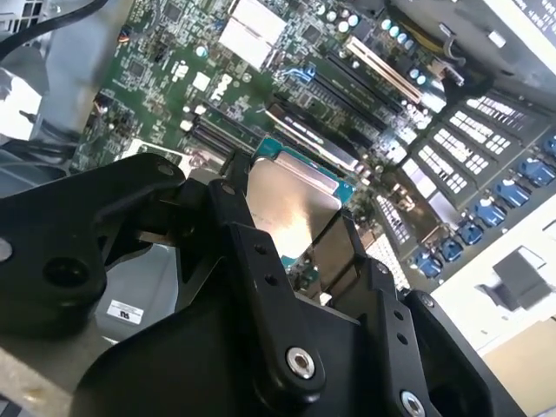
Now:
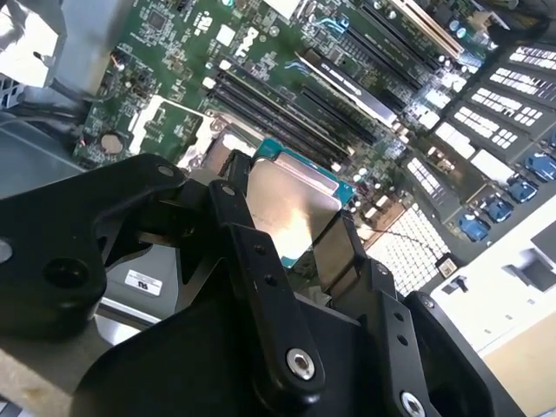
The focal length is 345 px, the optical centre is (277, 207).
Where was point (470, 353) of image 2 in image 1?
on the gripper
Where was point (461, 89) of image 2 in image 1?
[426, 127]
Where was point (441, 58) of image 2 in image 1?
[404, 102]
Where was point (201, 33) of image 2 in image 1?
[178, 79]
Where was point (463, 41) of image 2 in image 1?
[423, 86]
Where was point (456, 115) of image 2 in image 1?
[420, 153]
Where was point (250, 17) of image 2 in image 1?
[224, 66]
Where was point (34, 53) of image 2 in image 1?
[20, 111]
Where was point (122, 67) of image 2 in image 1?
[105, 109]
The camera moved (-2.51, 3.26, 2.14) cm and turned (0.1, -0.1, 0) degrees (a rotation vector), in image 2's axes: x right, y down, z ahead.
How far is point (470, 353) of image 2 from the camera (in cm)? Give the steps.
Match in image 1: it moves with the camera, so can't triangulate
Estimated depth ≈ 9.6 cm
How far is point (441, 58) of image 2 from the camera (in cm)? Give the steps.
Match in image 1: (404, 102)
Lens distortion: small
Corrected for the turn = (404, 102) rotated by (-0.1, 0.1, 0) degrees = (405, 103)
Disparity in y = 103 − 58 = 45 px
Pixels from centre = 103 − 207 = -104 px
Depth = (focal length × move down − pixels from centre × move ahead) ÷ disparity = (345 × 3.26 − (-104) × 2.14) ÷ 45 = (1124.7 − (-222.56)) ÷ 45 = 1347.26 ÷ 45 = 29.9 cm
